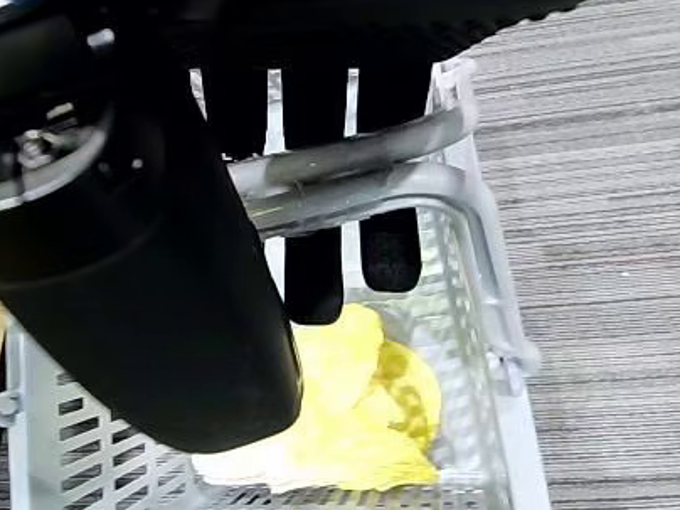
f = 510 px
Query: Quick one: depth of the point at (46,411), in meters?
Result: 0.280 m
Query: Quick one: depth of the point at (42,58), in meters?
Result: 0.052 m
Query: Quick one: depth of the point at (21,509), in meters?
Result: 0.261 m
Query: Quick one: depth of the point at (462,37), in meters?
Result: 0.065 m
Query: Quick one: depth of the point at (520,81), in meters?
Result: 0.762 m
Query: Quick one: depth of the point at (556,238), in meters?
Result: 0.661 m
